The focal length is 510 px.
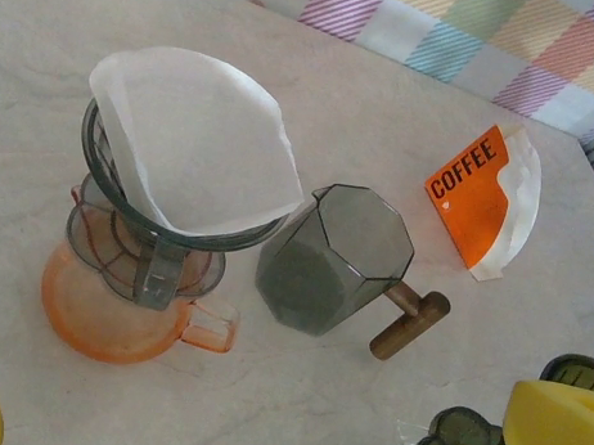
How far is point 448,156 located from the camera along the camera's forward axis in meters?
0.673

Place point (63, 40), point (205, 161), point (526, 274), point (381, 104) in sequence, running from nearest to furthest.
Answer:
point (205, 161)
point (63, 40)
point (526, 274)
point (381, 104)

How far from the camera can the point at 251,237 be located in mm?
227

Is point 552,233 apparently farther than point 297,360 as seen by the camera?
Yes

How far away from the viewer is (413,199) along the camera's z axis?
585 millimetres

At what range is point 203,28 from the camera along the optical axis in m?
0.561

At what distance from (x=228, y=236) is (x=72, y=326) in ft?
0.543

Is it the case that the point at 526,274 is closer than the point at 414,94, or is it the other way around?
the point at 526,274

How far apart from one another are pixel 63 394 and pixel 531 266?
1.781ft

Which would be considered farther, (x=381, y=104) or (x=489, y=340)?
(x=381, y=104)

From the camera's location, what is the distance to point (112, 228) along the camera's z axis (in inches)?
10.45

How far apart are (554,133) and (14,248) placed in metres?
0.857

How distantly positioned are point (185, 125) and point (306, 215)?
0.147m

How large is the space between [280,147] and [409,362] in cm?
28.3

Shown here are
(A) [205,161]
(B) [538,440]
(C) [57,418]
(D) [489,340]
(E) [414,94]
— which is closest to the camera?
(B) [538,440]

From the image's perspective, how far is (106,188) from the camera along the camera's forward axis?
0.661 ft

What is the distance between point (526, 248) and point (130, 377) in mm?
514

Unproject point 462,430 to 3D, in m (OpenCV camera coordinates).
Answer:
(0.087, 0.110, 0.276)

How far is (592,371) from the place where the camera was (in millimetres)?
247

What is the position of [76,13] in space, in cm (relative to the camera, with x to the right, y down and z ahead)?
(-21.6, -20.5, 47.3)

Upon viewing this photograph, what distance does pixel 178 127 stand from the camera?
0.241 meters

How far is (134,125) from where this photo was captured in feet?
0.754

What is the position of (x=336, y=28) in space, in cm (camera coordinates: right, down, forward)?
(5.2, -26.4, 69.3)
